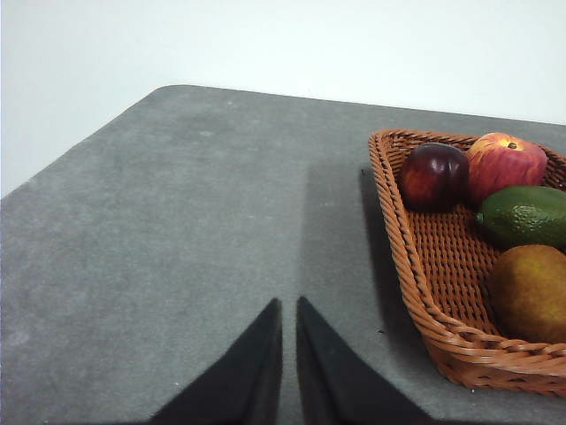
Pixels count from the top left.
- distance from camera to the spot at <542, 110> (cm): 70.4
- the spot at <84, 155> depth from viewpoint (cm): 45.5
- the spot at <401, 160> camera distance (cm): 42.1
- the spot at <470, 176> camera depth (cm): 38.0
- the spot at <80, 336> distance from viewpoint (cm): 24.8
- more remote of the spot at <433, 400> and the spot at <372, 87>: spot at <372, 87>
